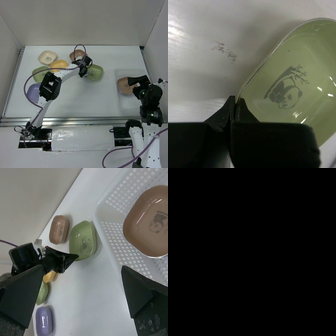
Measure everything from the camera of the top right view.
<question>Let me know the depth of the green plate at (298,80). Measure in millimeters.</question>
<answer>Around 176 millimeters</answer>
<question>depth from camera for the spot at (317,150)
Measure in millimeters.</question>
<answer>Around 32 millimeters</answer>
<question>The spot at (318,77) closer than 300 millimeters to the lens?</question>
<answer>Yes</answer>
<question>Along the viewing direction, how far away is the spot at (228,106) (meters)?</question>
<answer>Around 0.111 meters</answer>
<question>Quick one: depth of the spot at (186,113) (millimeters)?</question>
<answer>Around 144 millimeters</answer>
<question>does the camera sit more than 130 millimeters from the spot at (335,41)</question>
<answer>Yes</answer>
